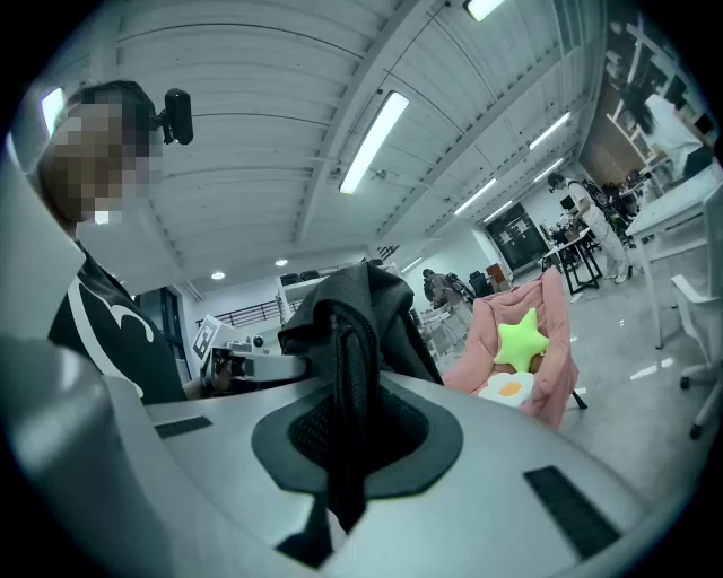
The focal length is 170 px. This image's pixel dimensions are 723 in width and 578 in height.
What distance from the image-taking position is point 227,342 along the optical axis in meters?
0.20

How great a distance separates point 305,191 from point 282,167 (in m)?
0.49

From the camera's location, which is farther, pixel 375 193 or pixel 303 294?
pixel 375 193

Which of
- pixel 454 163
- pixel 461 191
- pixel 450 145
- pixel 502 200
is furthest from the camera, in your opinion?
pixel 502 200

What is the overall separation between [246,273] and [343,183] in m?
2.40

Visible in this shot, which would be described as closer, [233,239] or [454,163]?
[233,239]

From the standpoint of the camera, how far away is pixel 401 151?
202.0 centimetres

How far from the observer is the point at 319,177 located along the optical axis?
1.75 m

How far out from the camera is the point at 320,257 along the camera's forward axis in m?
3.48

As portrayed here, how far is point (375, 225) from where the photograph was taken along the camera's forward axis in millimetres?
3630

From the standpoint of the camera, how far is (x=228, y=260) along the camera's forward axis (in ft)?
8.30

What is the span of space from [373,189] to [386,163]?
1.647ft

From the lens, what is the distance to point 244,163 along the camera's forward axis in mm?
1353

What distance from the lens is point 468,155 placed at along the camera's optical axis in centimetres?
237.9

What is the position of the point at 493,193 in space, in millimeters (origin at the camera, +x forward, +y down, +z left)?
(4112, -2941, -4038)

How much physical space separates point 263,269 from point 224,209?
1433mm

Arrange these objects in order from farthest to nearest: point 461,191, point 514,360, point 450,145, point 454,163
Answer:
point 461,191 > point 454,163 > point 450,145 > point 514,360

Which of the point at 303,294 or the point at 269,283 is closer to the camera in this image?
the point at 303,294

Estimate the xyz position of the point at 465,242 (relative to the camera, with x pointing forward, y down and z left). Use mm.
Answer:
(4759, -1451, -3230)

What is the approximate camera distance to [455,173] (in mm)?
2789

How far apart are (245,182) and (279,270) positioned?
1781 millimetres

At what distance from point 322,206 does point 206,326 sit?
2683 millimetres

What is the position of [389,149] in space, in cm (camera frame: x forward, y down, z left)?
(193.0, -189.3, -36.3)
